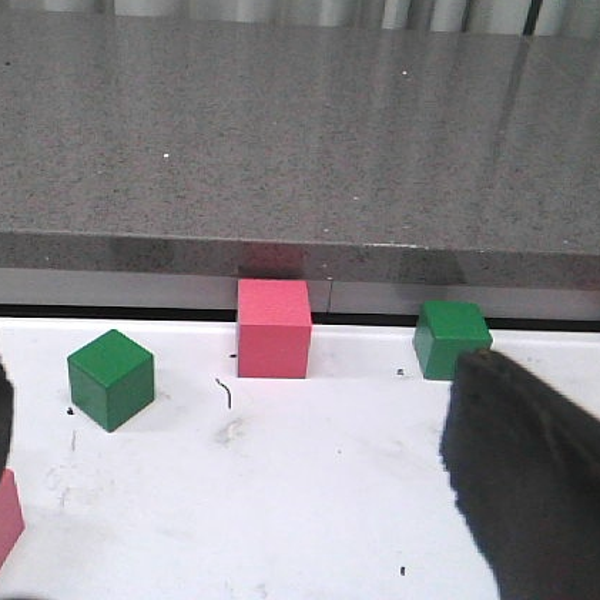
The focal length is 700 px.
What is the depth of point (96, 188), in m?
0.661
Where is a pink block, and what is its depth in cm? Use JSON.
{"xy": [275, 315], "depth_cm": 57.2}
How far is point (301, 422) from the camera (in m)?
0.556
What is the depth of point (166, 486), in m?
0.501
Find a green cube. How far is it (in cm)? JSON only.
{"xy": [110, 372], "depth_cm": 52.6}
